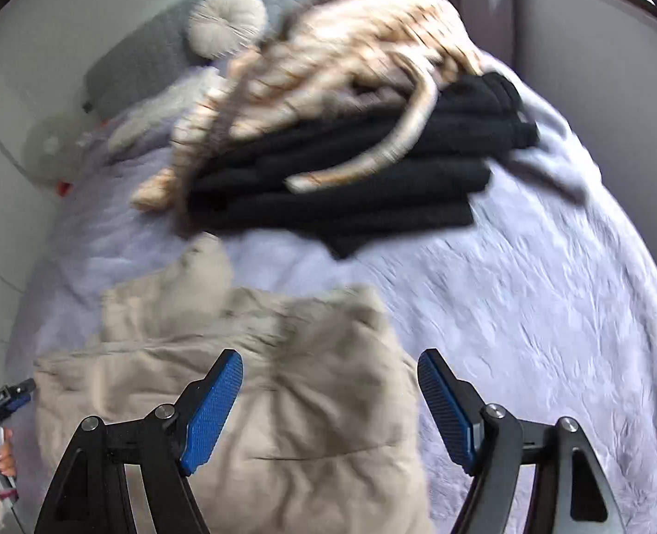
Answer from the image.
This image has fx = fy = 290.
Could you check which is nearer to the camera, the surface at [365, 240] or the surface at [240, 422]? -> The surface at [240, 422]
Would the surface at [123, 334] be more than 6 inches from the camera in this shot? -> Yes
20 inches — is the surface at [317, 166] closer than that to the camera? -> Yes
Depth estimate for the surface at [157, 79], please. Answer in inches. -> Around 42 inches
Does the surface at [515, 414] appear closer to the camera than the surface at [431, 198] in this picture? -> Yes
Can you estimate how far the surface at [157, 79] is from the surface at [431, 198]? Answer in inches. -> Around 62 inches
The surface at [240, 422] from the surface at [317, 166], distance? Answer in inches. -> Around 10 inches
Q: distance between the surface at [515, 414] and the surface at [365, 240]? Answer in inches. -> Around 9 inches
